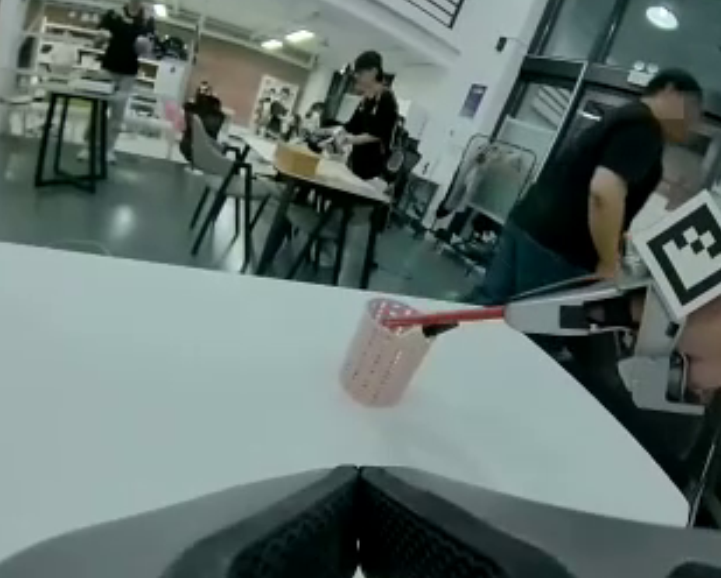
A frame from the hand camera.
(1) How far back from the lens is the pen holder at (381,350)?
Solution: 0.38 metres
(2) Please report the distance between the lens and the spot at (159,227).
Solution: 2.24 metres
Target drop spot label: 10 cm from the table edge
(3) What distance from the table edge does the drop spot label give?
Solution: 10 cm
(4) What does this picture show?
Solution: It shows a gripper's view of a white table where another gripper holds a red stick-like item at a pink perforated container, with people in the room behind.
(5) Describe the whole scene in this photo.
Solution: A pink perforated holder stands on a white table, with a red stick-like item held at its rim by a gripper reaching in from the right. The dark jaws of another gripper are visible at the bottom edge. Behind the table, people in dark clothes stand in a large indoor room with tables, chairs and shelves.
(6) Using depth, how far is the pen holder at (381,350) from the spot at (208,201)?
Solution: 2.98 metres
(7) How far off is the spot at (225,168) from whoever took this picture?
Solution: 1.86 metres
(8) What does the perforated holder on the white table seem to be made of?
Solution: Plastic
